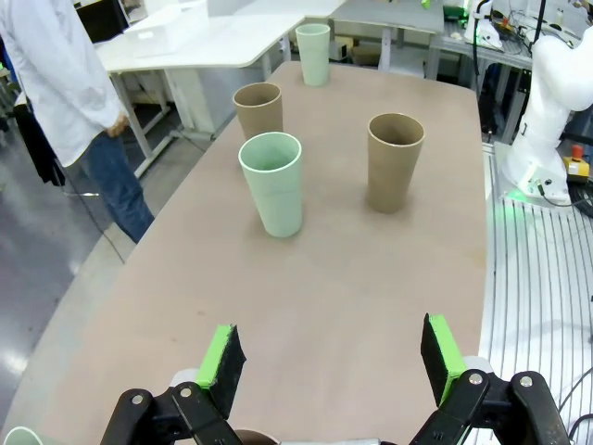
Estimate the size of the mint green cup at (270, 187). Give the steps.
Physical span ≈ 16.9 cm
Endpoints: (270, 132), (271, 235)
Apparent span = √((271 − 270)² + (235 − 132)²) = 103 px
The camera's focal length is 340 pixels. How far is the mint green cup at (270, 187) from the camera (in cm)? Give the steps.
Depth = focal length × physical span / apparent span = 340 × 16.9 / 103 = 55.8 cm
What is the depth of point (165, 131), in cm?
238.9
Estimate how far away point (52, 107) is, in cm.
75.7
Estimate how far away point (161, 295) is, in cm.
51.0
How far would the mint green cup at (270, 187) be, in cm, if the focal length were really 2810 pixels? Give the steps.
Depth = focal length × physical span / apparent span = 2810 × 16.9 / 103 = 461.1 cm
